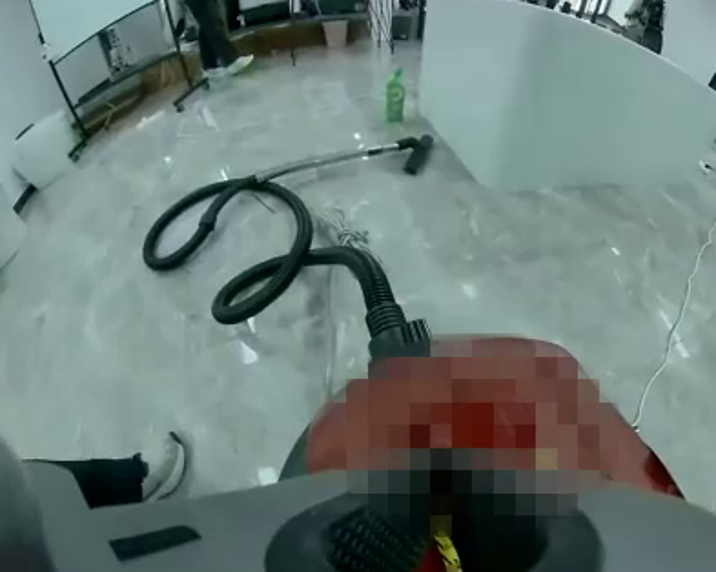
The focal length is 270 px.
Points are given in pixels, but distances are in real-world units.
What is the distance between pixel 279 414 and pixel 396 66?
2518 mm

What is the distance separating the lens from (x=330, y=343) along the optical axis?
0.648 m

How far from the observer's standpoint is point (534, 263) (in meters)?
0.669

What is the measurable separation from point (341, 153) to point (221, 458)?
0.985 meters

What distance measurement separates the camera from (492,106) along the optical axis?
0.688 m

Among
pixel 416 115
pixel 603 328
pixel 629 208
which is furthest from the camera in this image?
pixel 416 115

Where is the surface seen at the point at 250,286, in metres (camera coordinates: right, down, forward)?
(-0.287, 0.000, 0.749)

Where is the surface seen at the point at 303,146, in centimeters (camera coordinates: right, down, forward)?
(-25.9, -60.5, 118.7)

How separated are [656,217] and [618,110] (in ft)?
1.768

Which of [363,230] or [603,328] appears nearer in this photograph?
[603,328]

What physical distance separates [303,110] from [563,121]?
1.327 meters

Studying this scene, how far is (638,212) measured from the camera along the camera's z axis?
74.5 cm

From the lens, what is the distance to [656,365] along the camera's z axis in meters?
0.426

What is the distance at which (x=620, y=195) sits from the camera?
2.650ft

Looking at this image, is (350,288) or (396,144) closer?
(350,288)

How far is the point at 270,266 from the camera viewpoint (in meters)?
0.745

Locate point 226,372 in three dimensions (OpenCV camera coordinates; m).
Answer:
(-0.319, 0.197, 0.643)

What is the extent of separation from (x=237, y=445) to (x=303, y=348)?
10.15 inches

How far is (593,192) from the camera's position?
82.6 centimetres

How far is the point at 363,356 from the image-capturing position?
0.619m

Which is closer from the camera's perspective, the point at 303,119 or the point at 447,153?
the point at 447,153

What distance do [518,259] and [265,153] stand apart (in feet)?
3.666

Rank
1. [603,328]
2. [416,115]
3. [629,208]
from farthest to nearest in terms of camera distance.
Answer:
[416,115] → [629,208] → [603,328]
